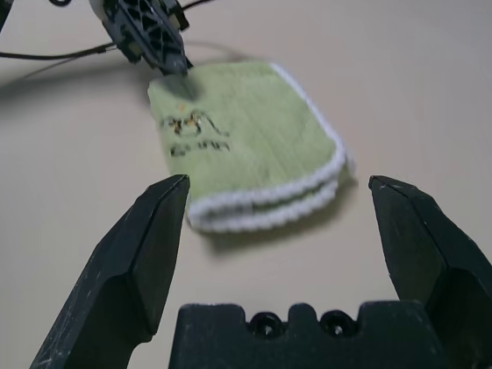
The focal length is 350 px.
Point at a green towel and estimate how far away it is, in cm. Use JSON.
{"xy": [262, 158], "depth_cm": 23.7}
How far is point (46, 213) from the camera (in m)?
0.220
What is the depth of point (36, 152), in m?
0.265
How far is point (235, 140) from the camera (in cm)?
24.8
